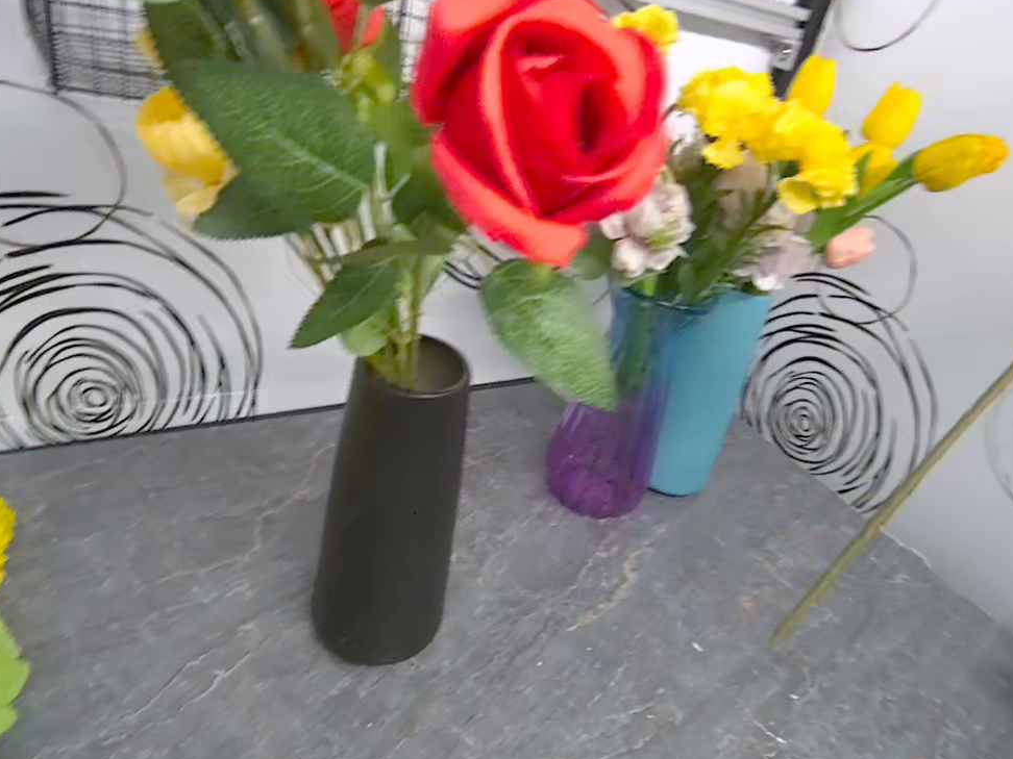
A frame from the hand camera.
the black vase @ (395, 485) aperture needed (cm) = 8.0
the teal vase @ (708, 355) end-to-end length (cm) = 21.0
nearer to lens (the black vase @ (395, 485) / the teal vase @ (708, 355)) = black vase
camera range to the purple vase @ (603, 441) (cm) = 66.0
